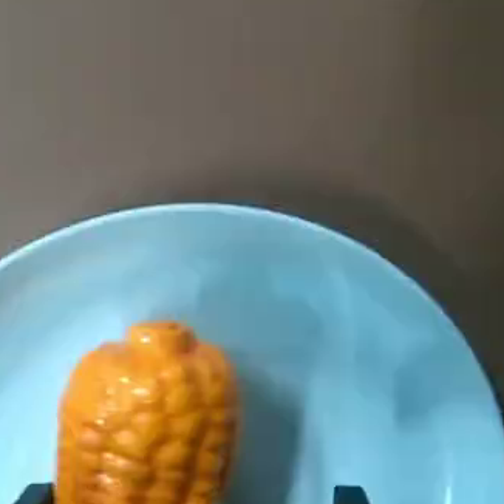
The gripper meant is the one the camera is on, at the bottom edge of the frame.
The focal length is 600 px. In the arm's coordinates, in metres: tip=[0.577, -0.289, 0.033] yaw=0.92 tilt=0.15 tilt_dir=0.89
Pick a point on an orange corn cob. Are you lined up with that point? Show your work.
Orange corn cob: at (146, 459)
Where the gripper would land: (199, 501)
Offset right in the image ≈ -0.014 m
Offset up in the image ≈ 0.020 m
Image right, in the arm's axes = (cos(yaw), sin(yaw)) = (cos(0.92), sin(0.92)) = (0.606, 0.796)
Image up, in the arm's axes = (-sin(yaw), cos(yaw)) = (-0.796, 0.606)
Move = offset right × image right + offset up × image up = -0.014 × (0.606, 0.796) + 0.020 × (-0.796, 0.606) = (-0.024, 0.001) m
Goal = tip + move = (0.577, -0.289) + (-0.024, 0.001) = (0.553, -0.288) m
Length of the move = √((-0.024)² + 0.001²) = 0.024 m
Lined up (within 0.02 m)? 0.024 ≥ 0.02, so no
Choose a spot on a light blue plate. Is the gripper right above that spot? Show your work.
Light blue plate: at (385, 382)
Where the gripper would land: (199, 501)
Offset right in the image ≈ 0.059 m
Offset up in the image ≈ 0.023 m
Image right, in the arm's axes = (cos(yaw), sin(yaw)) = (cos(0.92), sin(0.92)) = (0.606, 0.796)
Image up, in the arm's axes = (-sin(yaw), cos(yaw)) = (-0.796, 0.606)
Move = offset right × image right + offset up × image up = 0.059 × (0.606, 0.796) + 0.023 × (-0.796, 0.606) = (0.017, 0.061) m
Goal = tip + move = (0.577, -0.289) + (0.017, 0.061) = (0.594, -0.228) m
Length of the move = √(0.017² + 0.061²) = 0.063 m
Lined up (within 0.02 m)? 0.063 ≥ 0.02, so no
